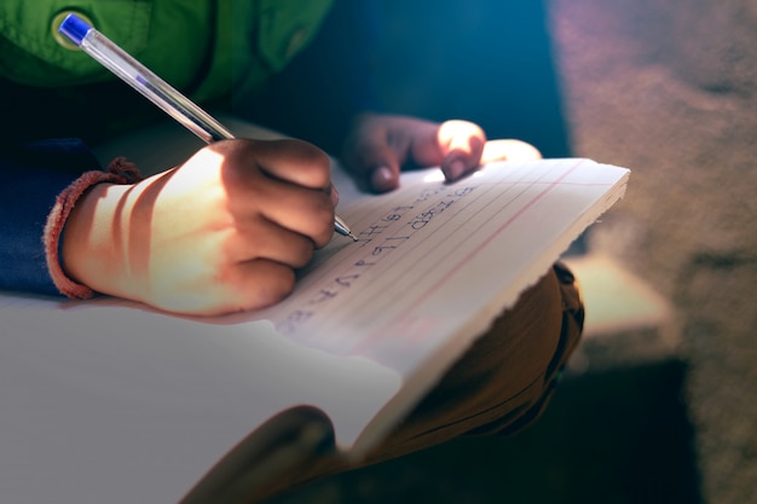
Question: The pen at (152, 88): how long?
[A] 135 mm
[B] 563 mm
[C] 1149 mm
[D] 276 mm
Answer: [A]

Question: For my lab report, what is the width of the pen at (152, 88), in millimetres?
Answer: 8 mm.

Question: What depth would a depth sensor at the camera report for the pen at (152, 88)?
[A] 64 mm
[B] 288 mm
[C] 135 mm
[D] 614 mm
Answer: [B]

